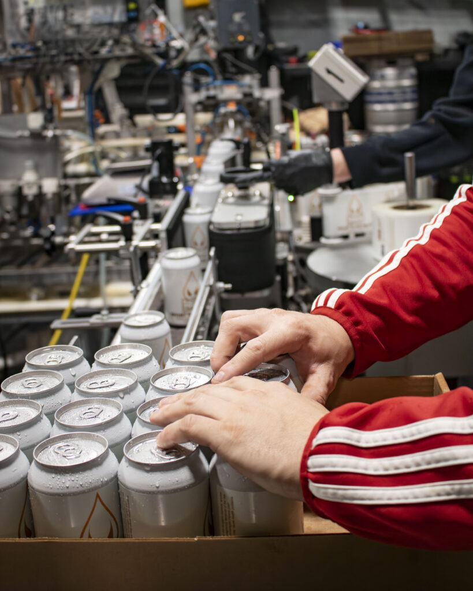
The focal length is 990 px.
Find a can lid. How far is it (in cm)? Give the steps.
Location: (70, 449)
Edge pixels: (33, 456), (107, 443)
Apparent size = √((107 − 33)² + (456 − 443)²) = 75 px
Actual size ≈ 5.5 cm
Depth = focal length × actual size ÷ apparent size = 990 × 5.5 ÷ 75 = 72.6 cm
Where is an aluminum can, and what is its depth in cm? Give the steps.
Location: (75, 487)
Edge pixels: (67, 433), (83, 537)
Apparent size = √((83 − 67)² + (537 − 433)²) = 105 px
Actual size ≈ 7.5 cm
Depth = focal length × actual size ÷ apparent size = 990 × 7.5 ÷ 105 = 70.7 cm
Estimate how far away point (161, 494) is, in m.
0.70
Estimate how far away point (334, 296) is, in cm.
83.1
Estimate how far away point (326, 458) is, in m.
0.68
